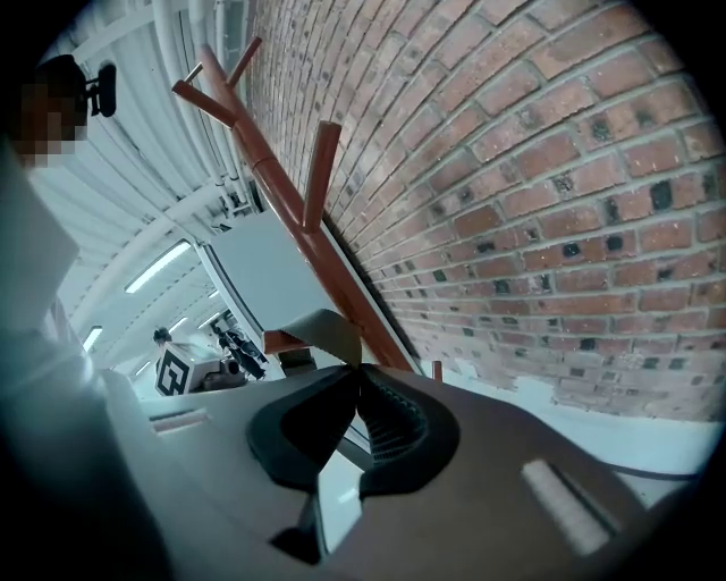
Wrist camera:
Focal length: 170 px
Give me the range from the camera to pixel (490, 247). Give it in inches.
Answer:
The depth is 12.7 in.
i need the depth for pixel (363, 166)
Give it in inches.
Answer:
Roughly 18.1 in.
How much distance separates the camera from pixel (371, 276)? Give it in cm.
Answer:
Looks like 86.0 cm.
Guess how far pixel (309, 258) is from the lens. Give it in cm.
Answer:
Around 15.6 cm.
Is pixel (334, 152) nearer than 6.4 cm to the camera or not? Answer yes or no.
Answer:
No.
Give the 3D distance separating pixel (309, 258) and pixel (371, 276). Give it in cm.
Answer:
My estimate is 71.1 cm.
